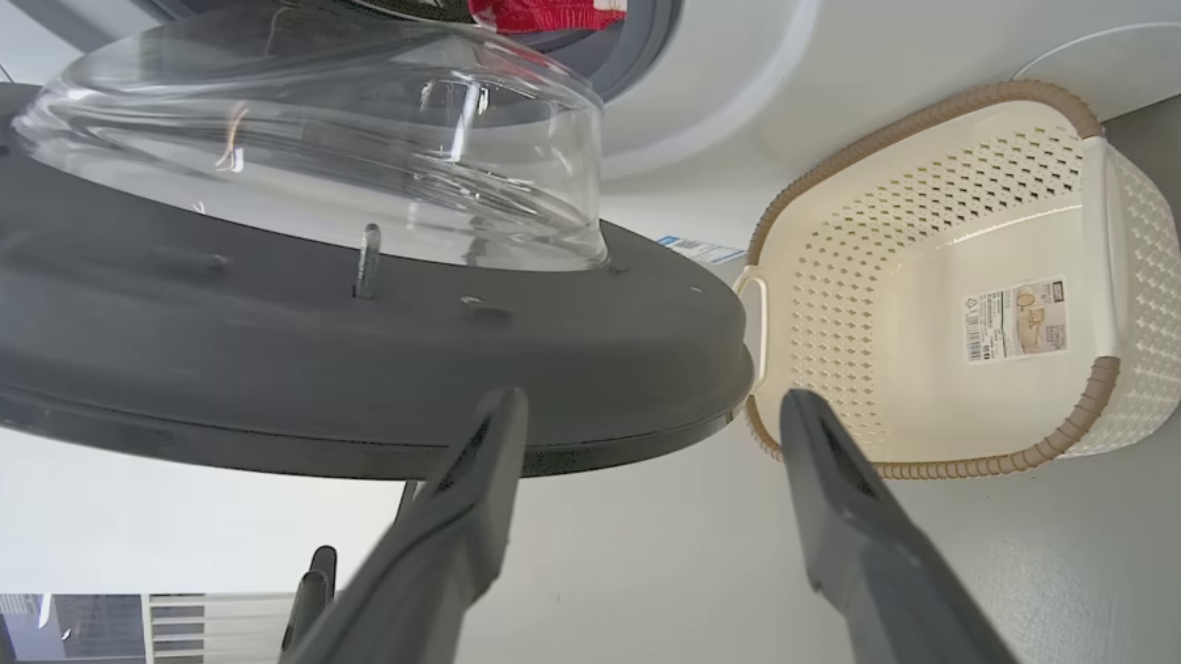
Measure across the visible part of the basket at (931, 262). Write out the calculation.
Actual span ≈ 29.3 cm
Edges: (743, 271), (1180, 252)
Span in pixels = √((1180 − 743)² + (271 − 252)²) = 437 px
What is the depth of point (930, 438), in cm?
52.5
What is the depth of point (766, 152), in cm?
48.9
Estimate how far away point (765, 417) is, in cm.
52.5
